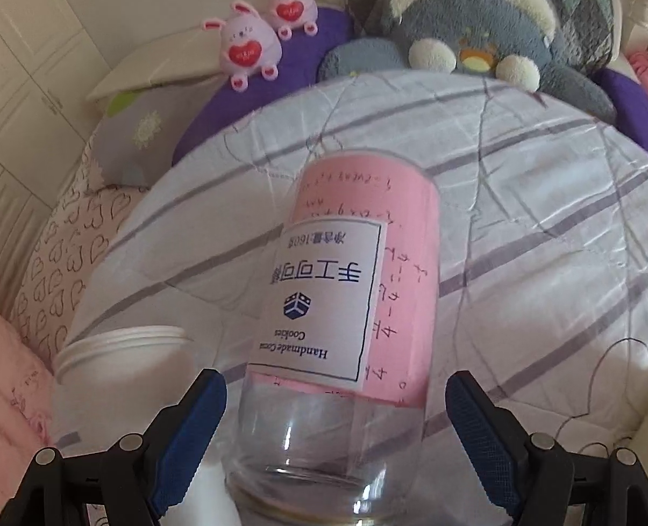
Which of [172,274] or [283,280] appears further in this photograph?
[172,274]

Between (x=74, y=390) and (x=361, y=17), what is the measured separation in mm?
885

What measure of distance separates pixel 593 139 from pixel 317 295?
0.828 ft

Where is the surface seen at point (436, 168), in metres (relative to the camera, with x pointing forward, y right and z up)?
(0.189, 0.068, 0.059)

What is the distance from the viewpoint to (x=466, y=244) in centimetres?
16.4

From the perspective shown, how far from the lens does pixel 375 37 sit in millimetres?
627

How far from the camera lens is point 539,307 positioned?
14.1 centimetres

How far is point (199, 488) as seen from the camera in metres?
0.098

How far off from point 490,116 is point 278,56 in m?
0.456

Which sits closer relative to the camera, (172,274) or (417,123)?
(172,274)

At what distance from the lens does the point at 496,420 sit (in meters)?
0.075

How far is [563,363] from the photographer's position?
0.414 feet

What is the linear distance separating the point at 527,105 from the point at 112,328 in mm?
341

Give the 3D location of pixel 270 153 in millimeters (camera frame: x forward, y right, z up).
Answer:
(218, -37, 76)

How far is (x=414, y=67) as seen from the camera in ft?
1.886

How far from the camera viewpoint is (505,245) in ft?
0.524

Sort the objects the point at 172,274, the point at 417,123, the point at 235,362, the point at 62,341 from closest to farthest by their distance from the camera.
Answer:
1. the point at 235,362
2. the point at 172,274
3. the point at 417,123
4. the point at 62,341

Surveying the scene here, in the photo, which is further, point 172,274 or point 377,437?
point 172,274

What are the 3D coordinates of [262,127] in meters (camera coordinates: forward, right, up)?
(0.233, -0.047, 0.103)

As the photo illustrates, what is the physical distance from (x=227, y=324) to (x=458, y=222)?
0.447ft

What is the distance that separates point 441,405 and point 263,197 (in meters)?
0.153

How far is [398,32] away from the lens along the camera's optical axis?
1.867 feet

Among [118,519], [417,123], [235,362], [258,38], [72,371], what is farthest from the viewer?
[258,38]
